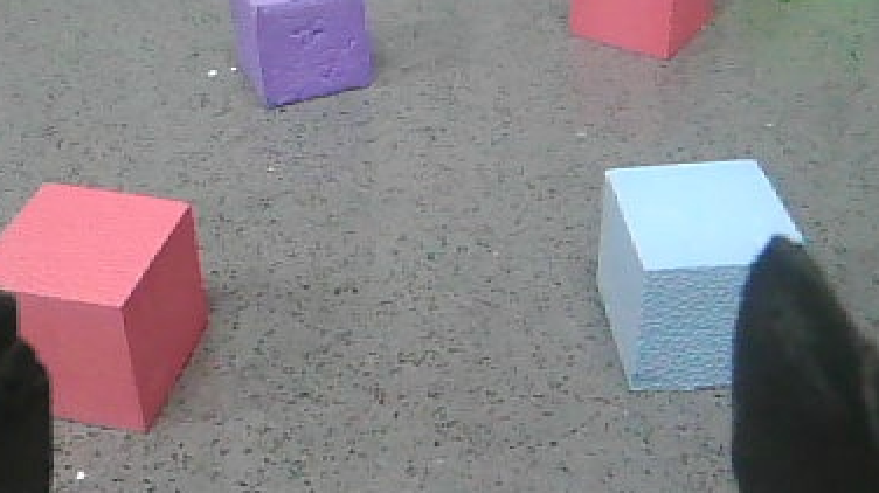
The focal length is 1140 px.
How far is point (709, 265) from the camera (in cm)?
39.2
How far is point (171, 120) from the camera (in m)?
0.593
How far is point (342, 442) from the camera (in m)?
0.408
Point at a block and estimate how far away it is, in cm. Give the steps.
Location: (97, 262)
Endpoints: (67, 417), (102, 191)
Span in the image = √((102 − 67)² + (417 − 191)²) = 229 px
True span ≈ 8.3 cm
Distance from the camera = focal length × true span / span in the image = 1140 × 8.3 / 229 = 41.3 cm
